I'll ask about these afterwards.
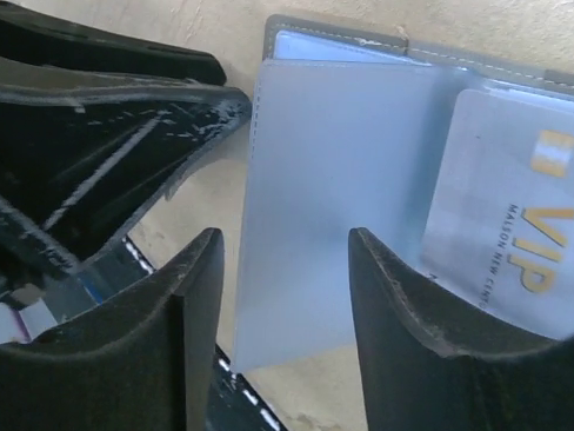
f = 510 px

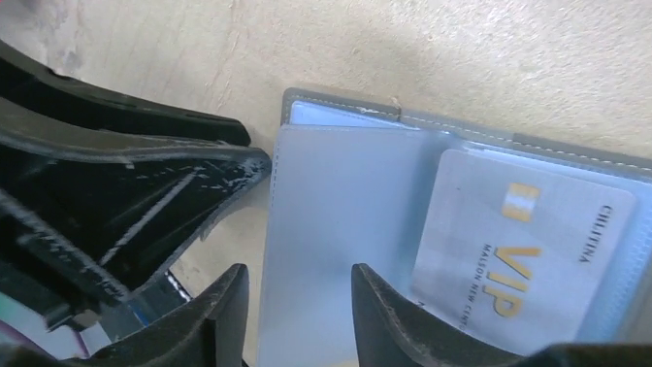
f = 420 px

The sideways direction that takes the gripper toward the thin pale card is right.
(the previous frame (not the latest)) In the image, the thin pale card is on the right.
